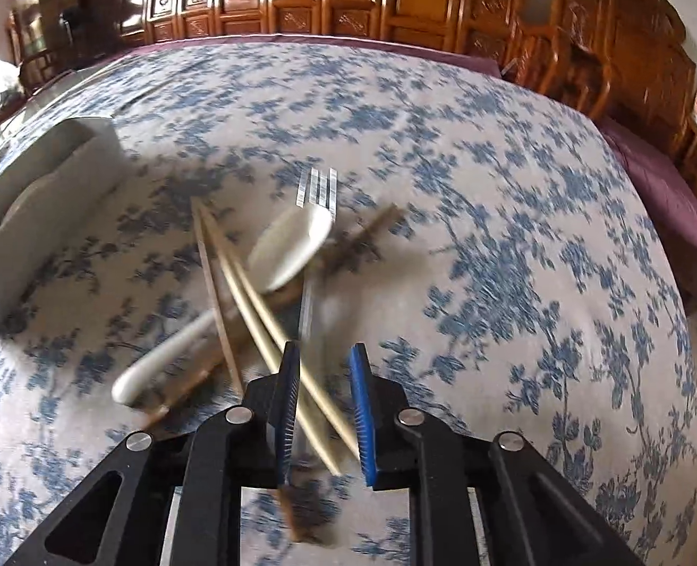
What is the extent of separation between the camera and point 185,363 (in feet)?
0.488

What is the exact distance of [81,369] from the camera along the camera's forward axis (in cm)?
13.6

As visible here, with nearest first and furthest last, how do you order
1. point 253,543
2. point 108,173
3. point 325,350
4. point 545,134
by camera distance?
point 253,543 → point 325,350 → point 108,173 → point 545,134

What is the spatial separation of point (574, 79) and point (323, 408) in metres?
0.899

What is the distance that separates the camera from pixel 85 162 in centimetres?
18.3

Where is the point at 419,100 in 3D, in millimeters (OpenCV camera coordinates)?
(89, -217, 341)

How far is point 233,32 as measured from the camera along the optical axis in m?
1.002

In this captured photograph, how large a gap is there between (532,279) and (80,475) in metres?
0.292

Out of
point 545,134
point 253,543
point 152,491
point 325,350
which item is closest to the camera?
point 152,491

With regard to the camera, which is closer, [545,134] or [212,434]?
[212,434]

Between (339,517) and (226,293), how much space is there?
129mm

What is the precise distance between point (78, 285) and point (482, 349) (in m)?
0.258

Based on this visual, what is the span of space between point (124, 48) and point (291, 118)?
5.720ft

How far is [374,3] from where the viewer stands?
82.8 cm

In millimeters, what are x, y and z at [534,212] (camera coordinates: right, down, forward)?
(154, -56, 235)

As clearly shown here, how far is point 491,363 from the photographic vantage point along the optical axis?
0.160 m

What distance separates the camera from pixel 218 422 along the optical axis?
0.231 feet

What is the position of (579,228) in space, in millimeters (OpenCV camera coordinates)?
(203, -46, 231)

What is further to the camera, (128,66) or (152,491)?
(128,66)

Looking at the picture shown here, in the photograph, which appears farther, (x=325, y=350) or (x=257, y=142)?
(x=257, y=142)

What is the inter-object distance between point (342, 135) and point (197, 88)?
245mm

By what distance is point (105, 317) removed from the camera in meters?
0.157

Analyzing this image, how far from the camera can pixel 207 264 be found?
18.2 cm
